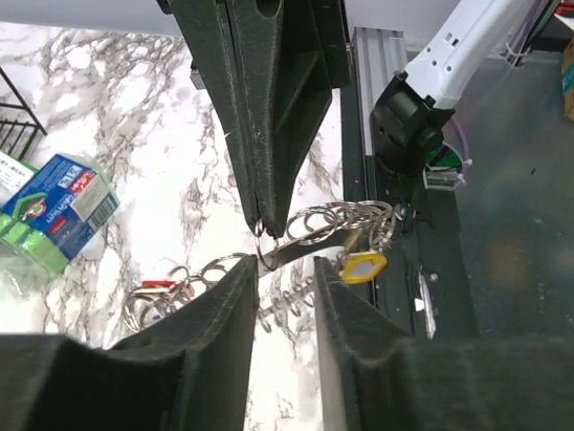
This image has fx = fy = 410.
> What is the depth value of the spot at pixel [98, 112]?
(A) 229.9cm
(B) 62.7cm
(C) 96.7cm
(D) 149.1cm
(B) 62.7cm
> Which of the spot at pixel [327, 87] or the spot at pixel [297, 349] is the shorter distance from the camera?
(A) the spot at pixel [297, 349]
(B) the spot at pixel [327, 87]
(B) the spot at pixel [327, 87]
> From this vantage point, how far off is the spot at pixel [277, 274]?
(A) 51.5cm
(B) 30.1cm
(A) 51.5cm
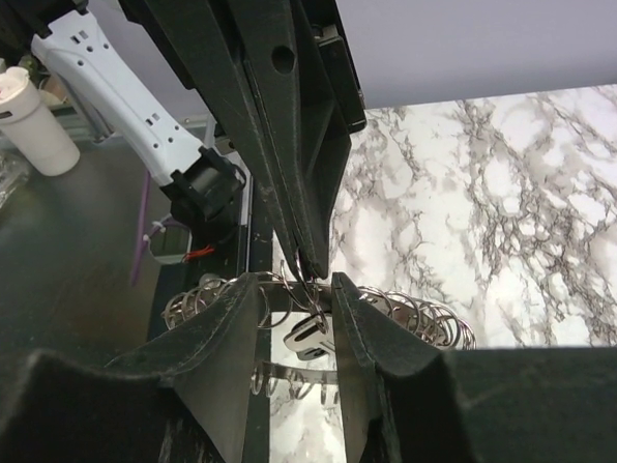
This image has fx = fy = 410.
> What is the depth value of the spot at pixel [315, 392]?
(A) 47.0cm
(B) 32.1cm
(A) 47.0cm
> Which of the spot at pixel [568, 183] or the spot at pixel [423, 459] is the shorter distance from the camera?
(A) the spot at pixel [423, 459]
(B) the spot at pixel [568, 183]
(A) the spot at pixel [423, 459]
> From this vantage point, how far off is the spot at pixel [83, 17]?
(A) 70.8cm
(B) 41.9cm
(B) 41.9cm
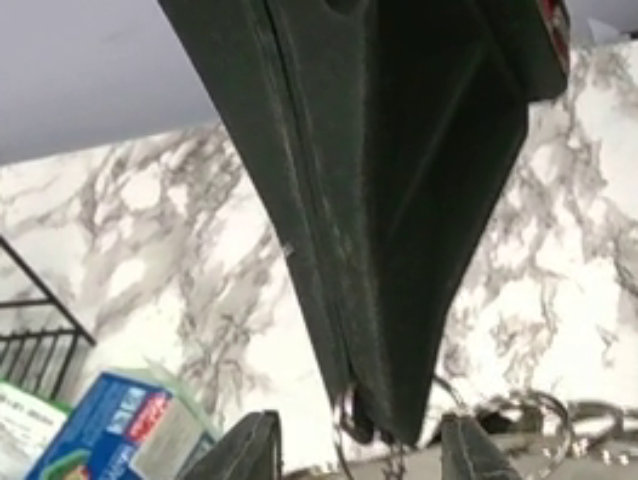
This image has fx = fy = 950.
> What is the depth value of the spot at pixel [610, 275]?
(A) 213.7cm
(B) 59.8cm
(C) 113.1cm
(B) 59.8cm
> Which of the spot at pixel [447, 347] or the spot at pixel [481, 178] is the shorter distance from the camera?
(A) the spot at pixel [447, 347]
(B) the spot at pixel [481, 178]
(B) the spot at pixel [481, 178]
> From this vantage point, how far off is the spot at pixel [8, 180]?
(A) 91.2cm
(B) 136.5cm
(A) 91.2cm
